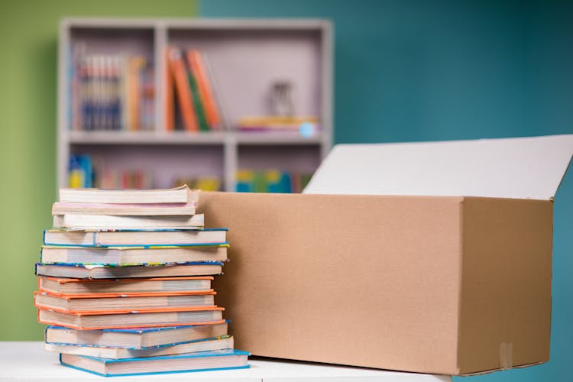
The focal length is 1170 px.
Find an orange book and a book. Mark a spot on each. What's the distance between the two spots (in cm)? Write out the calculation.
Orange book: at (124, 301), depth: about 143.2 cm
Book: at (127, 270), depth: about 143.5 cm
Gap across the image: about 3.8 cm
Depth gap = 143.5 - 143.2 = 0.3 cm
Straight-line distance = sqrt(gap across the image^2 + depth gap^2) = sqrt(3.8^2 + 0.3^2) = 3.8 cm
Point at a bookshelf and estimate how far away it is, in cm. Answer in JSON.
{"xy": [231, 85], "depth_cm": 363.2}
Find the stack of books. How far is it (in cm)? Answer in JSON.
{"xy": [134, 283], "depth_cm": 144.1}
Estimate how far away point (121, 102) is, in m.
3.44
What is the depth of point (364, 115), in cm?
379.1
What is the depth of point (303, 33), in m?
3.60
